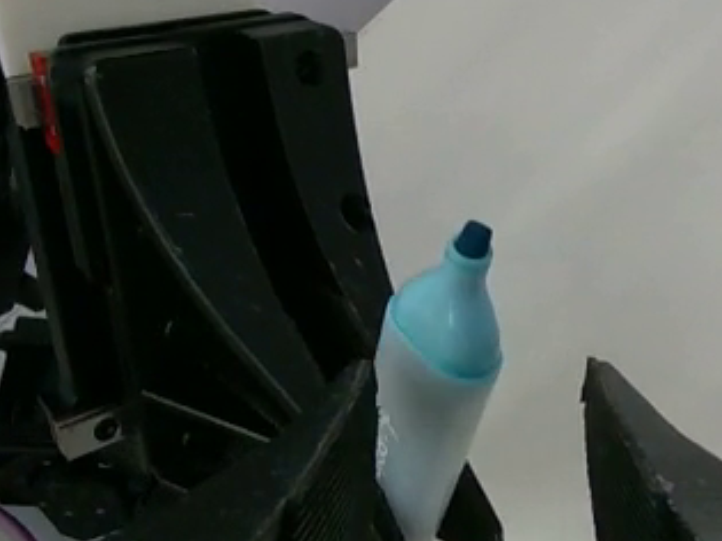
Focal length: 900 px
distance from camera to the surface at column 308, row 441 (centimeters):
11.1
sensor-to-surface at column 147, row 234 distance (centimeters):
18.8
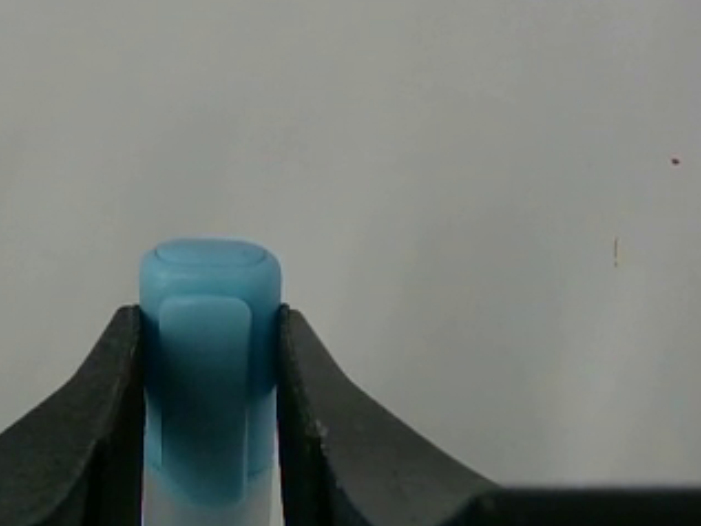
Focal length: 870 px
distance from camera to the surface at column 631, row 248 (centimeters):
36.3
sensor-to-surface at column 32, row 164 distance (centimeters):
50.6
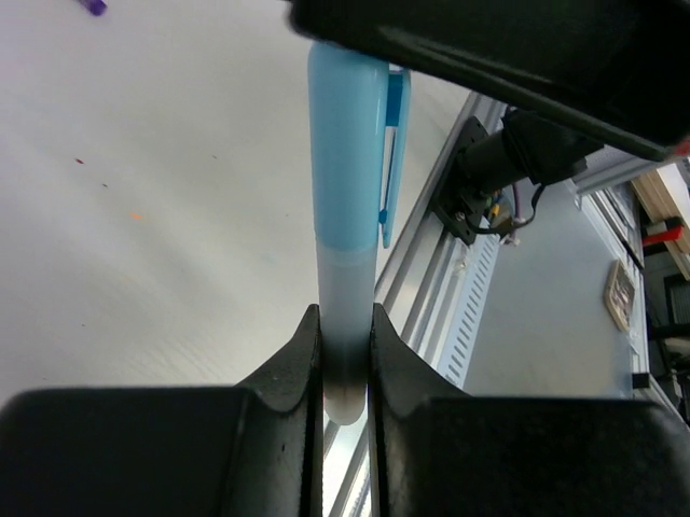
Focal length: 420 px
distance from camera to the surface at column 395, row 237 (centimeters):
39.3
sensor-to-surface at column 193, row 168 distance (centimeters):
27.7
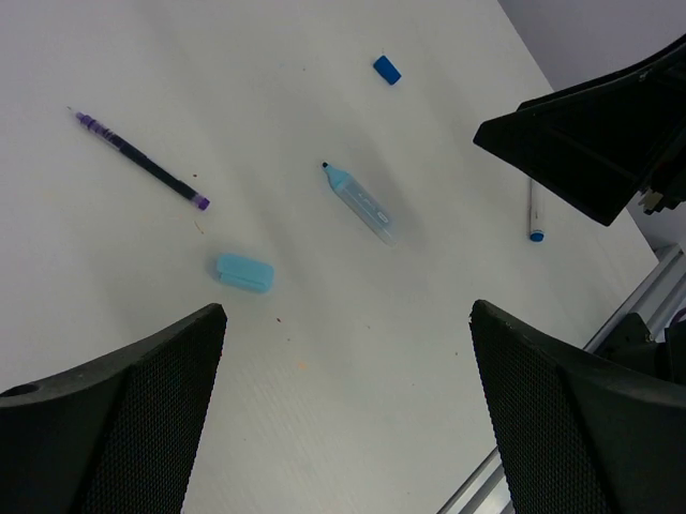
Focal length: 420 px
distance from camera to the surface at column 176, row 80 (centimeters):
36.3
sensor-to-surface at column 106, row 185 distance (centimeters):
31.1
